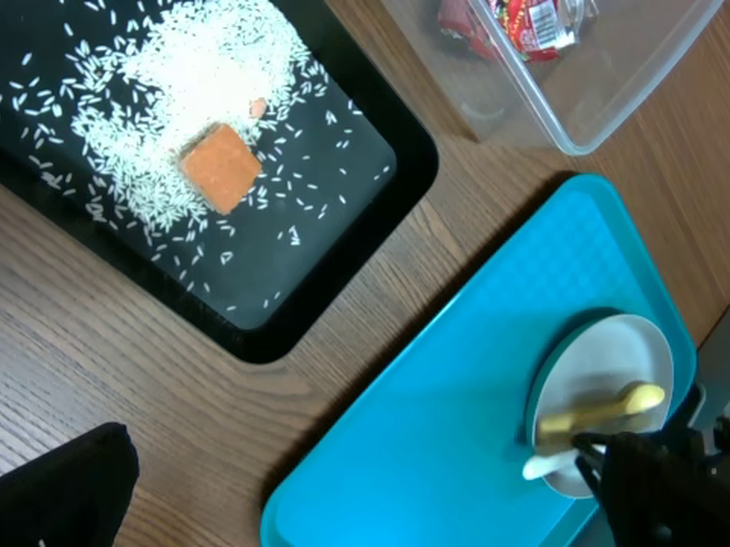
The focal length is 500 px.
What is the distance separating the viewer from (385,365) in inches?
15.14

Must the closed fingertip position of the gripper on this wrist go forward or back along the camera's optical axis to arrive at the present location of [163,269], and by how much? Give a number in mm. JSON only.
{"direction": "forward", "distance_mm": 210}

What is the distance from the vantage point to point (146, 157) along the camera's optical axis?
11.41 inches

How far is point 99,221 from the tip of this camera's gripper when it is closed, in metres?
0.253

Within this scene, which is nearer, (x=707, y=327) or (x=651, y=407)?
(x=651, y=407)

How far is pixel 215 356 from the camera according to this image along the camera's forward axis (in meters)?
0.331

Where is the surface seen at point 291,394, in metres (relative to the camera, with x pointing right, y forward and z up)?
(-0.053, 0.358, -0.087)

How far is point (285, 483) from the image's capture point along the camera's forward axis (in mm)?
355

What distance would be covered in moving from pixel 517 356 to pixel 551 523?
7.77 inches

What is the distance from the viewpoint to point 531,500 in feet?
1.561

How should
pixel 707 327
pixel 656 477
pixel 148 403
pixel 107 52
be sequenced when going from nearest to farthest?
pixel 656 477 < pixel 107 52 < pixel 148 403 < pixel 707 327

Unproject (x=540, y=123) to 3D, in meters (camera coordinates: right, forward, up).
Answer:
(0.104, 0.290, 0.088)

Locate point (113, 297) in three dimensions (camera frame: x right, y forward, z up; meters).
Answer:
(-0.152, 0.299, -0.014)

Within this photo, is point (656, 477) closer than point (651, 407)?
Yes

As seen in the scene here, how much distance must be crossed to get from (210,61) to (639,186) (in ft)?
1.283

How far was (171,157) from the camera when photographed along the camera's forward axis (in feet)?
0.968

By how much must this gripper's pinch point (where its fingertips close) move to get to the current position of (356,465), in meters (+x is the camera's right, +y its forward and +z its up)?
(-0.007, 0.293, -0.118)

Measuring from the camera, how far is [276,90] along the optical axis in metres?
0.313

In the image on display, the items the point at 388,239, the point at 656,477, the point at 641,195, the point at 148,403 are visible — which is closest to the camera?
the point at 656,477

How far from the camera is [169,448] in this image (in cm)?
32.9

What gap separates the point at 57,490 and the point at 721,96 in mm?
613

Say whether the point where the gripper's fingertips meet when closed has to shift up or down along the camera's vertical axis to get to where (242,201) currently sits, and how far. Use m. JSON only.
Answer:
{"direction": "up", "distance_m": 0.080}

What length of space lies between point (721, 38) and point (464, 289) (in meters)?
0.370

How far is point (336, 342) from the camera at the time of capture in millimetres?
365

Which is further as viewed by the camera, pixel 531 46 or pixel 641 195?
pixel 641 195

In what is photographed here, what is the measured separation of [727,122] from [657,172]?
11.1 centimetres
